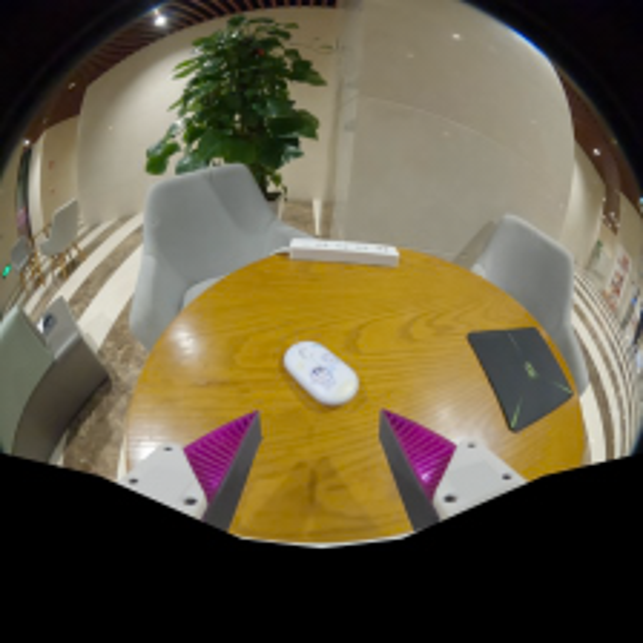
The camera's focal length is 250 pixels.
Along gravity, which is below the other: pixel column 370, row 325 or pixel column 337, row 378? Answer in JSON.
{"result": "pixel column 370, row 325"}
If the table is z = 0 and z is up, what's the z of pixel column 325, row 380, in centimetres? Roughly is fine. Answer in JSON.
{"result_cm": 2}
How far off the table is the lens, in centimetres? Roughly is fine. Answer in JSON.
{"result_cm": 27}
